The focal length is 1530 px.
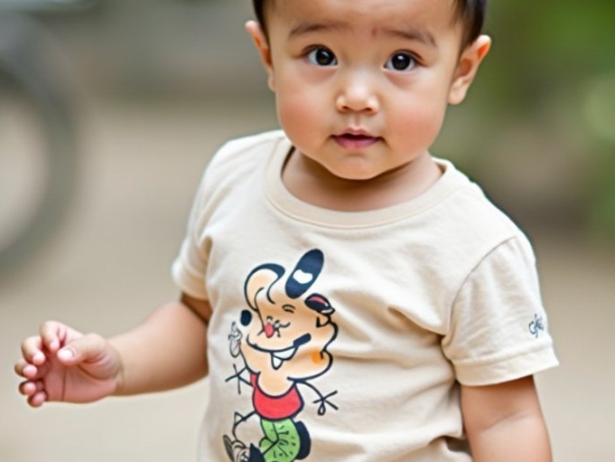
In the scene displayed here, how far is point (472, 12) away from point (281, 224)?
32 centimetres

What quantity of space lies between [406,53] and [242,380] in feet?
1.36

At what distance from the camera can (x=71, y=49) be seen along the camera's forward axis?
11024 mm

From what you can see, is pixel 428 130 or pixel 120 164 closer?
pixel 428 130

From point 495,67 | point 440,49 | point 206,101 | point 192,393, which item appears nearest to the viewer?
point 440,49

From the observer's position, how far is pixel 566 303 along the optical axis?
490 cm

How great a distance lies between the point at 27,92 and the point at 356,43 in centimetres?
343

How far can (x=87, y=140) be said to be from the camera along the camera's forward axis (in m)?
8.40

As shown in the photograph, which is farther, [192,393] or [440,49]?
[192,393]

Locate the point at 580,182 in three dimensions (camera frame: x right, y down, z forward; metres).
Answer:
(1.19, -0.21, 6.65)

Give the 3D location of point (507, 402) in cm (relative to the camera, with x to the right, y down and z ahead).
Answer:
(23, 19, 172)

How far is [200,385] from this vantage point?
425 cm

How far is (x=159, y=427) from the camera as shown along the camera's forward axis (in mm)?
3848

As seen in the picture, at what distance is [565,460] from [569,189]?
328cm

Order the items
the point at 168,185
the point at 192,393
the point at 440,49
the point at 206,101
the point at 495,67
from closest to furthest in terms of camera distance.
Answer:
the point at 440,49 < the point at 192,393 < the point at 495,67 < the point at 168,185 < the point at 206,101

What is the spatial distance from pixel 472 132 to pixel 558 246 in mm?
569

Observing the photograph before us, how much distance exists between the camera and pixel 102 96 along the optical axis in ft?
33.7

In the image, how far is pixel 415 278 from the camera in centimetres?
170

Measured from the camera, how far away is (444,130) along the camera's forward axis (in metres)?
5.90

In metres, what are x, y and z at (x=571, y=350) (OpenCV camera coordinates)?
(0.77, 0.35, 4.42)

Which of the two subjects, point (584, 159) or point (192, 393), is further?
point (584, 159)

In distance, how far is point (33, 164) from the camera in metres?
5.10

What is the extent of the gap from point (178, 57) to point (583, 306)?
632 centimetres
